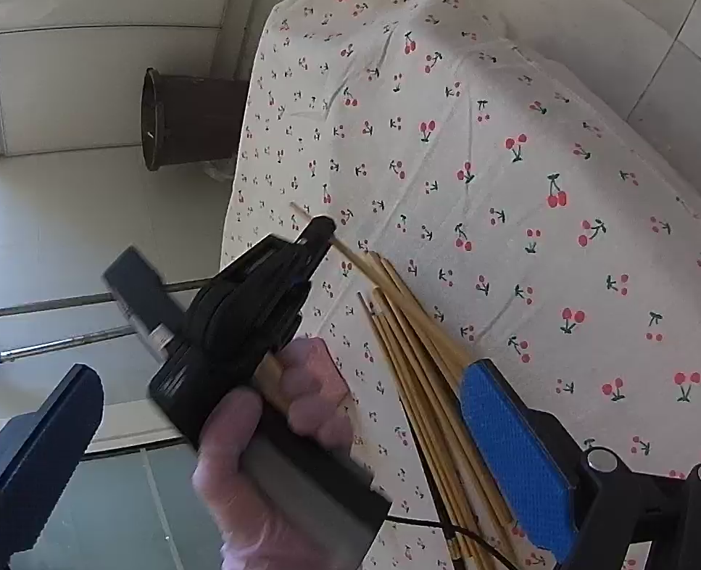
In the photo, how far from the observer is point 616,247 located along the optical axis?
0.19 metres

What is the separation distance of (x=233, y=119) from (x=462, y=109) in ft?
2.86

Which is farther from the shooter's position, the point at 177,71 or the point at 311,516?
the point at 177,71

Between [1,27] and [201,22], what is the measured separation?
1.768ft

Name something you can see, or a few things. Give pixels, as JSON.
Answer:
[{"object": "black cable", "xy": [480, 541]}]

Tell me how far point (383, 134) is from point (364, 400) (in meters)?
0.23

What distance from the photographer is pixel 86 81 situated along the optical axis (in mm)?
944

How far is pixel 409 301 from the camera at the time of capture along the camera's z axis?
0.33 metres

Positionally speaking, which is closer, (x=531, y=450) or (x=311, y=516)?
(x=531, y=450)

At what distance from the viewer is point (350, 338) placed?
40.9cm

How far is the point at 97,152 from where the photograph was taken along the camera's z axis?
1.12m

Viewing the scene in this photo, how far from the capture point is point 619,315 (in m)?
0.19

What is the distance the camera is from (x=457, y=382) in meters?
0.29

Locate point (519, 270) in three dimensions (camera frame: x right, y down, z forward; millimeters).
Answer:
(97, -7, 244)

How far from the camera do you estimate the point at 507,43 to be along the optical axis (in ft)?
0.86

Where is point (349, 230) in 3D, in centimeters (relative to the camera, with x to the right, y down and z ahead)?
(0.0, -4.6, 37.8)

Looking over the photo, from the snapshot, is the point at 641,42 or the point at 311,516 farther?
the point at 641,42

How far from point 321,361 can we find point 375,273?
13.1cm
